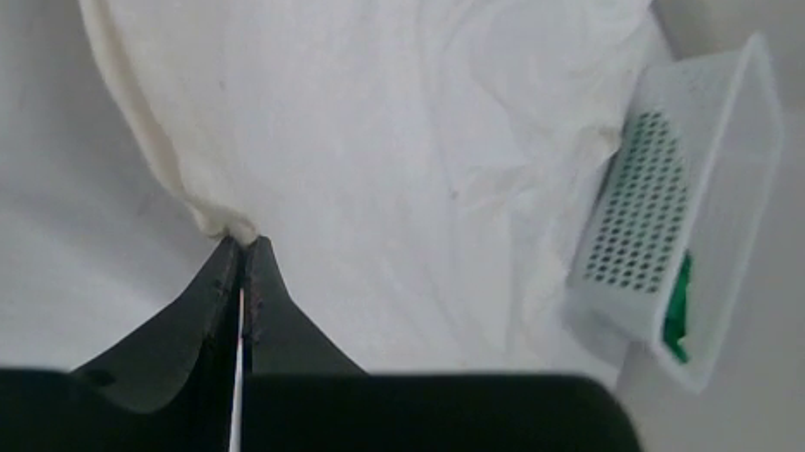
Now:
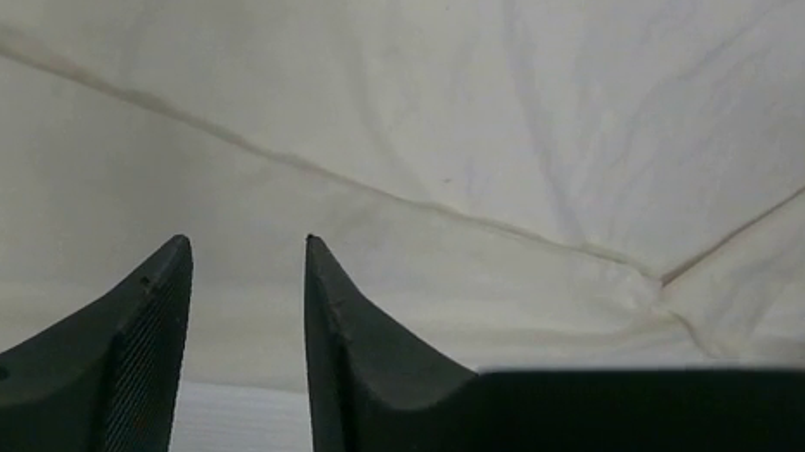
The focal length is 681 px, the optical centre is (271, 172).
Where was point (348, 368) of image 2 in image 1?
on the gripper
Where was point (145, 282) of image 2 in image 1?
on the gripper
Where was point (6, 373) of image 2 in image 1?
on the gripper
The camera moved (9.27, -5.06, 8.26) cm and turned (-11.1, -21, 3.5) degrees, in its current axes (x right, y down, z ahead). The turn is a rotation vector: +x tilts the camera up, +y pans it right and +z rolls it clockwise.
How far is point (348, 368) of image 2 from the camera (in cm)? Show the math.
Match in image 1: it moves with the camera, so can't triangulate
Depth by eye ≈ 8.0 cm
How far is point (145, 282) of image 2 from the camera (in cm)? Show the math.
Match in image 1: it moves with the camera, so can't triangulate
Depth by eye ≈ 11.4 cm
